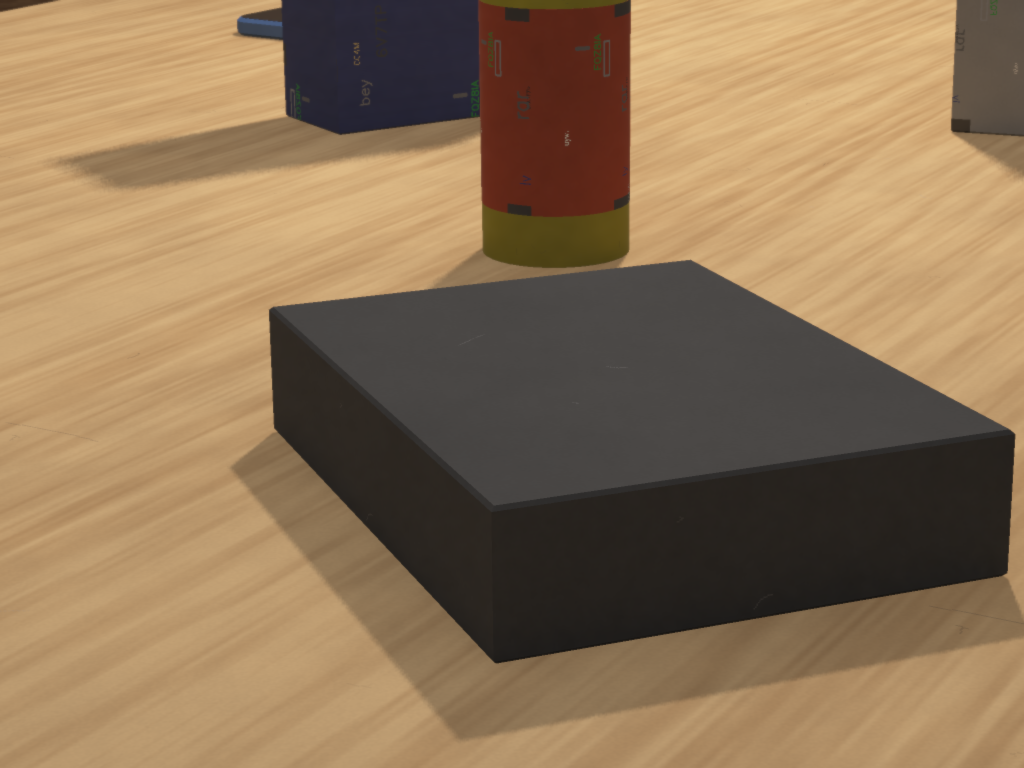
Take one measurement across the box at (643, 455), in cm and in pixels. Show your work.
True size ≈ 13.6 cm
Edges: (332, 490), (987, 417)
Size in the image = √((987 - 332)² + (490 - 417)²) = 659 px
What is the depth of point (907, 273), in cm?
66.2
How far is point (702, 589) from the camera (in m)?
0.42
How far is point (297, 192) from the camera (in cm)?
76.8
